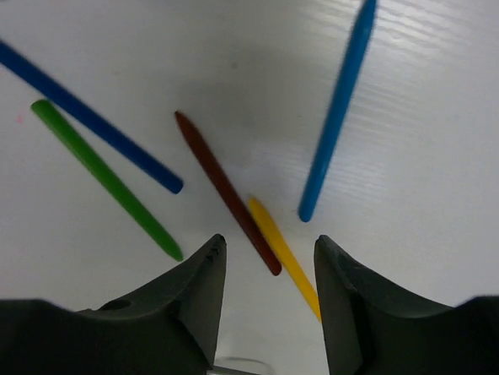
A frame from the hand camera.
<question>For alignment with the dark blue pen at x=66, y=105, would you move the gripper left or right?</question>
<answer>left</answer>
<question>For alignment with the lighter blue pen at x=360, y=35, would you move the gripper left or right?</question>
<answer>right</answer>
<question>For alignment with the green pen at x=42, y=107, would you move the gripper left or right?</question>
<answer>left</answer>
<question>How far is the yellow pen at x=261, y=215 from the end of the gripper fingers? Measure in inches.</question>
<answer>1.8 inches</answer>
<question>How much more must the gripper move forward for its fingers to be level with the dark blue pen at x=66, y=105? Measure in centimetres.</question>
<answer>5.7 centimetres</answer>
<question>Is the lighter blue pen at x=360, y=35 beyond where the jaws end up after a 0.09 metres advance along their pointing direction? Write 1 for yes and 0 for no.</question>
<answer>0</answer>
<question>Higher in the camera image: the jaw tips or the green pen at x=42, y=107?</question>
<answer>the green pen at x=42, y=107</answer>
